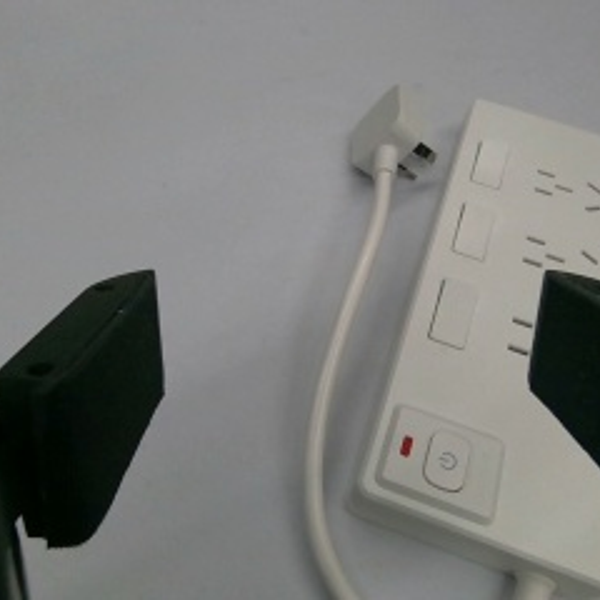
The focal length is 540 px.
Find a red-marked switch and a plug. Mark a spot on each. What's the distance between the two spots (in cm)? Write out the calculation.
Red-marked switch: at (446, 466), depth ≈ 17.2 cm
Plug: at (388, 138), depth ≈ 24.9 cm
Difference in the image plane ≈ 12.7 cm
Depth difference = 24.9 − 17.2 = 7.7 cm
Straight-line distance = √(difference in the image plane² + depth difference²) = √(12.7² + 7.7²) = 14.9 cm
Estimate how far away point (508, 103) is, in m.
0.311
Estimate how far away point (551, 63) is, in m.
0.338
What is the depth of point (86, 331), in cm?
8.1
